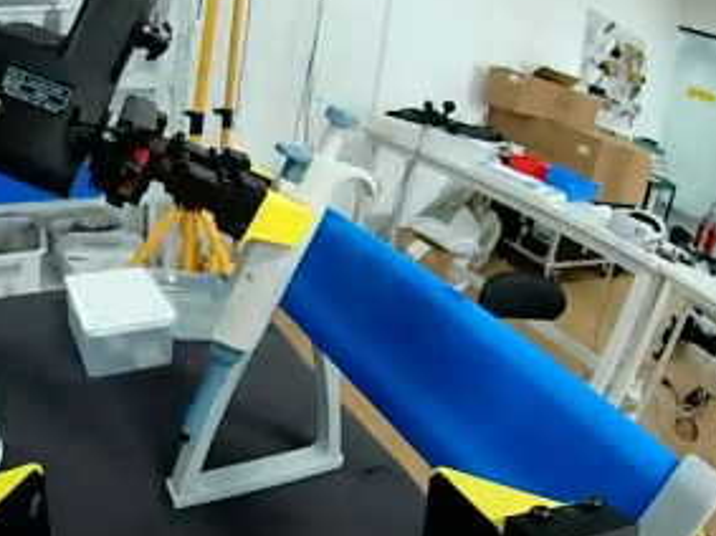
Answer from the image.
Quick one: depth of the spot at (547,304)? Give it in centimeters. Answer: 154.2 centimeters, roughly.
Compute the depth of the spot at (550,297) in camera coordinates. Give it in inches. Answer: Depth: 60.5 inches.
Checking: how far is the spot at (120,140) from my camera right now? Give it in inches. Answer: Close to 8.1 inches.
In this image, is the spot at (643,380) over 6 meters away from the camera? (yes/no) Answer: no
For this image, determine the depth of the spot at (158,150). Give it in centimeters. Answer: The depth is 21.6 centimeters.
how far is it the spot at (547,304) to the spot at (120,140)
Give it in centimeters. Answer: Looks like 150.6 centimeters.
